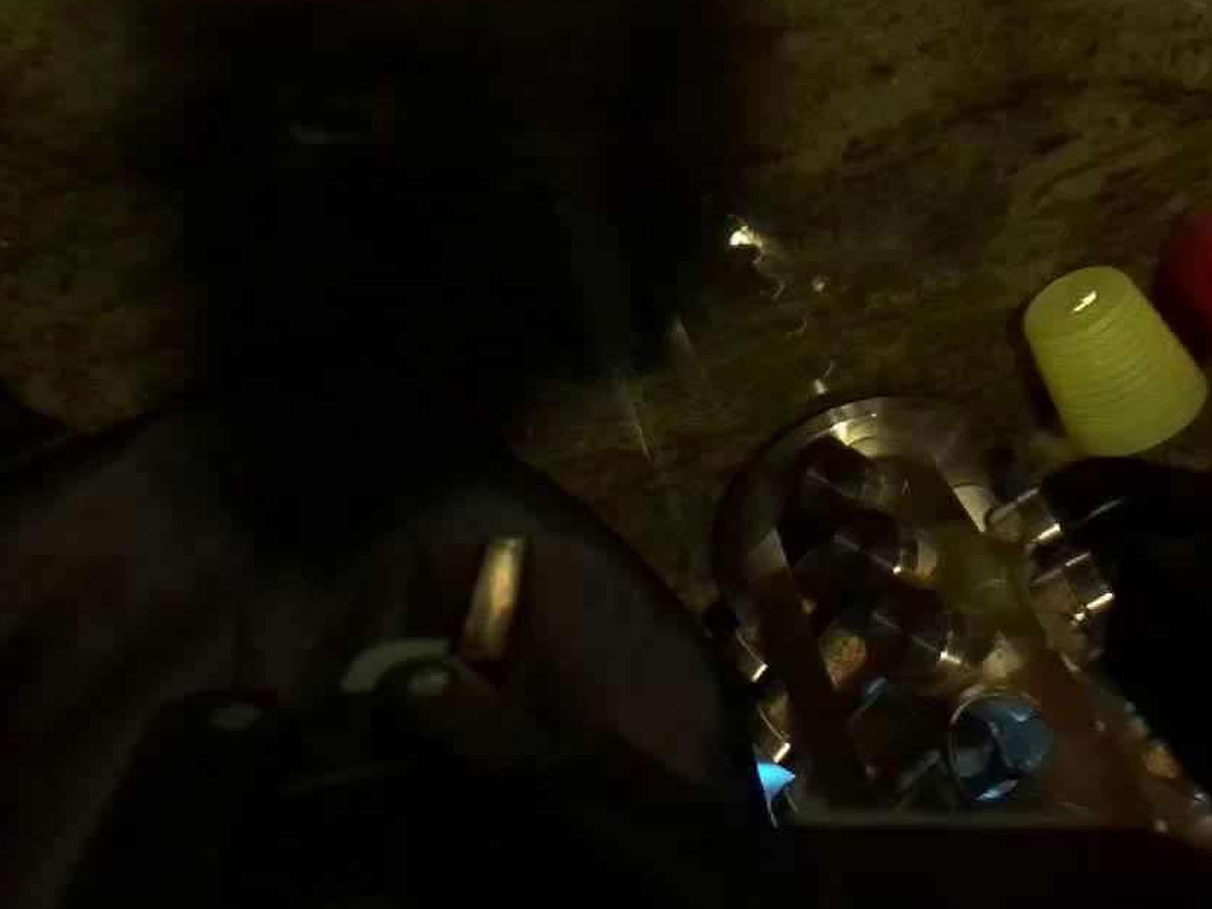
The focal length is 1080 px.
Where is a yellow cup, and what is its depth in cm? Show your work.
Pixel: (1115, 363)
Opposite edges: (1056, 279), (1160, 444)
Apparent size = sqrt((1160 - 1056)**2 + (444 - 279)**2) = 195 px
Real size ~ 10.5 cm
Depth = focal length * real size / apparent size = 1080 * 10.5 / 195 = 58.2 cm
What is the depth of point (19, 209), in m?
0.500
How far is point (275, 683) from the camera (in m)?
0.583
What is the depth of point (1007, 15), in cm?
51.2
